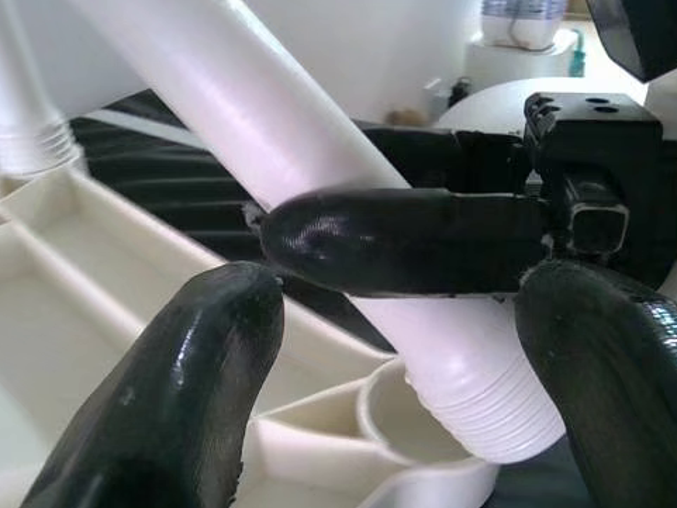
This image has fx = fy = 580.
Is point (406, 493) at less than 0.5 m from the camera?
yes
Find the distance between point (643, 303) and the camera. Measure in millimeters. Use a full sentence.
In camera coordinates, point (643, 303) has a depth of 70 mm.
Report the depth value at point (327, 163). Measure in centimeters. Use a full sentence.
The range from the camera to point (327, 163) is 14.8 cm.
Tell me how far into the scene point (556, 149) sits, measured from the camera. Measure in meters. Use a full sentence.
The range from the camera to point (556, 149) is 0.131 m.
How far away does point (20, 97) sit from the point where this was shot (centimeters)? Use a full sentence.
In this image, the depth of point (20, 97) is roughly 33.6 cm.
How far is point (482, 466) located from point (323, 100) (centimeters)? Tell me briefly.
Straight-line distance, point (482, 466) to point (323, 100): 13.4 cm.
